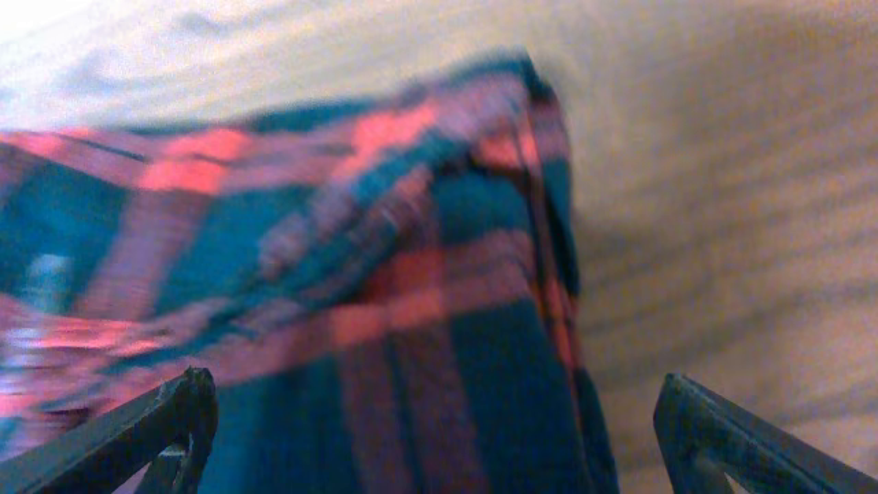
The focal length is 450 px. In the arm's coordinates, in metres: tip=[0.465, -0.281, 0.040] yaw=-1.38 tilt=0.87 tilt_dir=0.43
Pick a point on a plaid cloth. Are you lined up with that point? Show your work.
Plaid cloth: pixel (316, 249)
Where the gripper would land if lowered vertically: (436, 409)
Error right in the picture: about -0.039 m
Error up in the picture: about 0.045 m
Picture right, in the arm's axes = (cos(yaw), sin(yaw)) = (cos(-1.38), sin(-1.38)) = (0.190, -0.982)
Picture up, in the arm's axes = (-sin(yaw), cos(yaw)) = (0.982, 0.190)
Move = error right * picture right + error up * picture up = -0.039 * (0.190, -0.982) + 0.045 * (0.982, 0.190) = (0.037, 0.047) m
Target = tip + move = (0.465, -0.281) + (0.037, 0.047) = (0.502, -0.234) m
Distance to move = sqrt(0.037^2 + 0.047^2) = 0.060 m
Lined up (within 0.02 m)? 0.060 >= 0.02, so no
